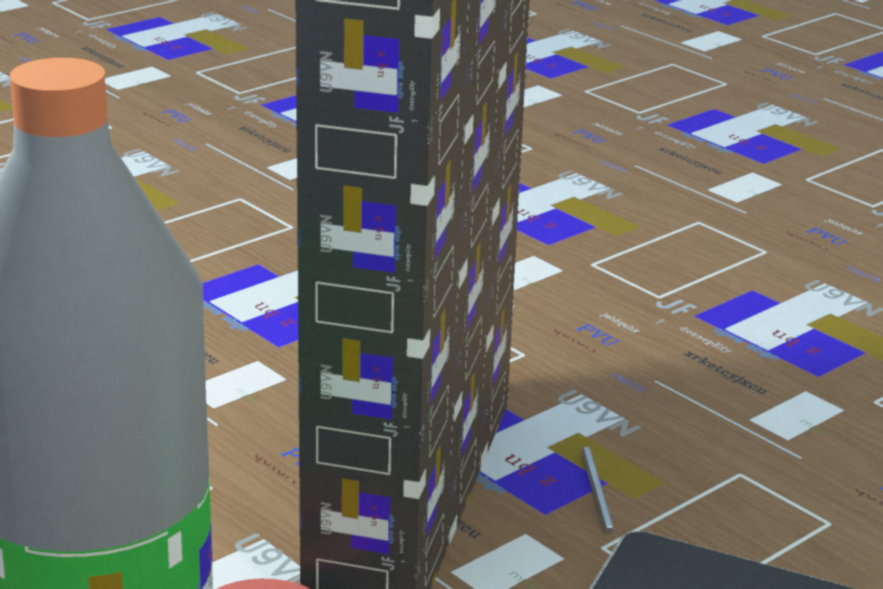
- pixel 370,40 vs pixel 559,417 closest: Pixel 370,40
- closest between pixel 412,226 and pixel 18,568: Pixel 18,568
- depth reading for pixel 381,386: 30.4 inches
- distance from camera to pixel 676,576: 33.7 inches
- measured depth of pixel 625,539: 34.7 inches
